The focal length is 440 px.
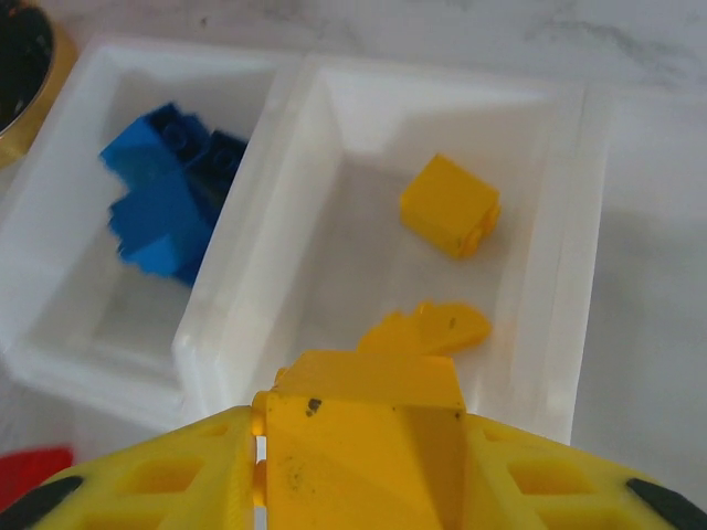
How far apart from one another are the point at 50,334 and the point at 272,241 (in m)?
0.139

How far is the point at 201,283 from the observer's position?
0.170m

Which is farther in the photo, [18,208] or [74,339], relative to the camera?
[74,339]

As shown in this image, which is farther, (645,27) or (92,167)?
(645,27)

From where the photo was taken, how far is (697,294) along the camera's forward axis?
211 mm

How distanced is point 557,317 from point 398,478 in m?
0.090

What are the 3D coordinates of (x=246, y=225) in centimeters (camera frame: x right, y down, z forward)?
(-4.3, -1.7, 17.5)

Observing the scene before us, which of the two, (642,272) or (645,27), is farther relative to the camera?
(645,27)

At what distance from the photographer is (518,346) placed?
0.145m

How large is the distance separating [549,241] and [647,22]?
21.3 centimetres

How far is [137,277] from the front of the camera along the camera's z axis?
264mm

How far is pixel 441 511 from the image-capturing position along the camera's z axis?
8.1 cm

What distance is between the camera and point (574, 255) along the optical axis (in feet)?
0.492

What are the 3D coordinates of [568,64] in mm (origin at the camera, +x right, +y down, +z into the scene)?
(133, -126, 266)

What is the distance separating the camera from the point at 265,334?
0.197 meters

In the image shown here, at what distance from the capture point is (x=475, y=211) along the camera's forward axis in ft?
0.681

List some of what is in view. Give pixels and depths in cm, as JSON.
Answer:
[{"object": "yellow brick", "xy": [370, 391], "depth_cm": 8.6}, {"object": "bin", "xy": [330, 254], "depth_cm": 24.8}]

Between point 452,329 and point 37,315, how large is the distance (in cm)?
20.7
